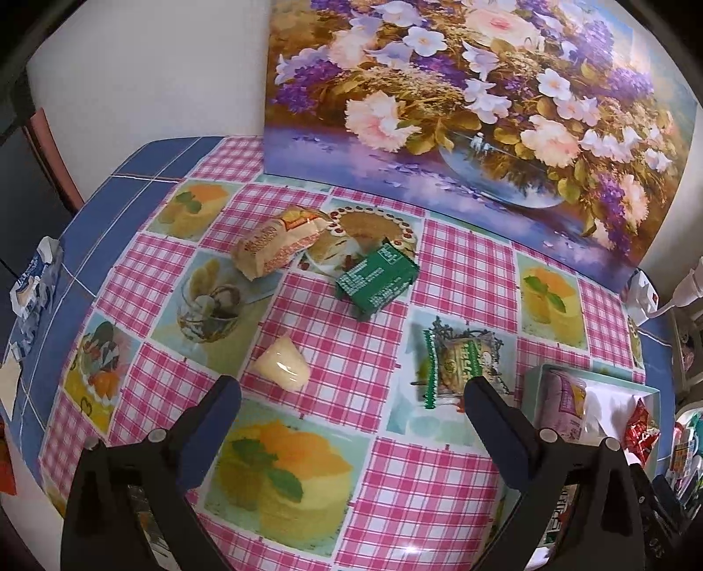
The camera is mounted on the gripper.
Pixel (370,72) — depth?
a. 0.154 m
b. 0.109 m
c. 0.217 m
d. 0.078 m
c
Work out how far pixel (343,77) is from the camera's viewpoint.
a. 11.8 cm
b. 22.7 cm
b
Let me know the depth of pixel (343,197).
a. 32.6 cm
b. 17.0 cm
a
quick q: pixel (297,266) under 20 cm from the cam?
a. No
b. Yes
a
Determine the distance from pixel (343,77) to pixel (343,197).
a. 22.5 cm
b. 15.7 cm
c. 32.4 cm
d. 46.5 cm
b
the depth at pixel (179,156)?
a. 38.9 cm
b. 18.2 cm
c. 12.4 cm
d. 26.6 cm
a
